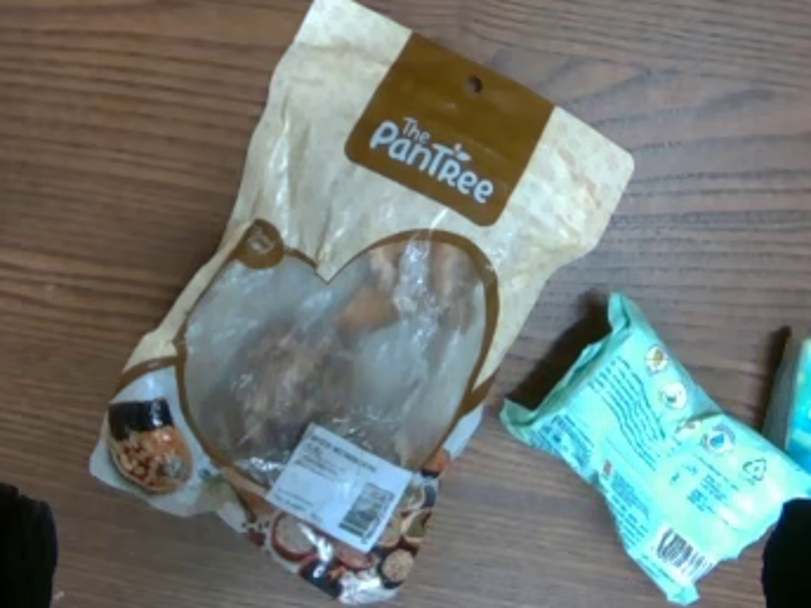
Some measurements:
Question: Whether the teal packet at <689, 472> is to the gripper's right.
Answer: yes

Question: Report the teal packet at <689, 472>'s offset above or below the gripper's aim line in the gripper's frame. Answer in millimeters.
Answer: It's 141 millimeters down in the gripper's frame.

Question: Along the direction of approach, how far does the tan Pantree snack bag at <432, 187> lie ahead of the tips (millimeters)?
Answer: Roughly 216 millimeters ahead of the tips.

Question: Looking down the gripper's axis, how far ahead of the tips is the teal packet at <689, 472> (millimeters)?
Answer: Around 170 millimeters forward.

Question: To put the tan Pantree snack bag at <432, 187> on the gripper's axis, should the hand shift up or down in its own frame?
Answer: Go down.

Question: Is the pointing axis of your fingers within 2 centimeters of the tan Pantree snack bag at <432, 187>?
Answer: no

